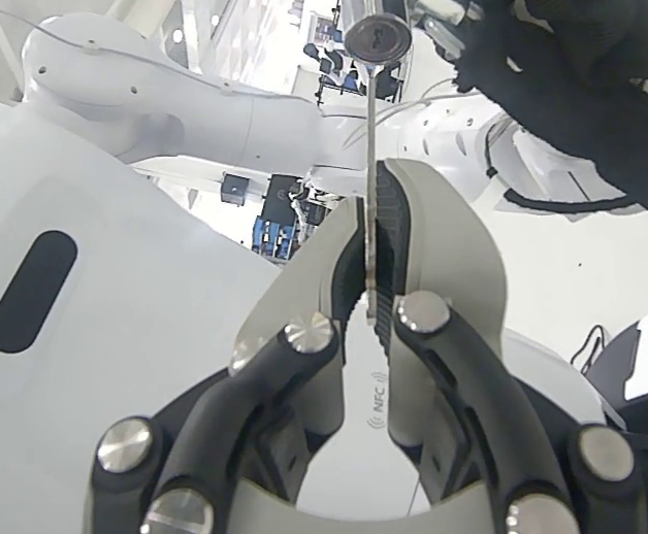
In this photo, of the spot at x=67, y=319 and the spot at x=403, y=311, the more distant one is the spot at x=67, y=319.
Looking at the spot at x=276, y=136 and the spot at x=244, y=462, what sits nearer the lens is the spot at x=244, y=462.
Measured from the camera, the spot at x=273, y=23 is 205 inches away.
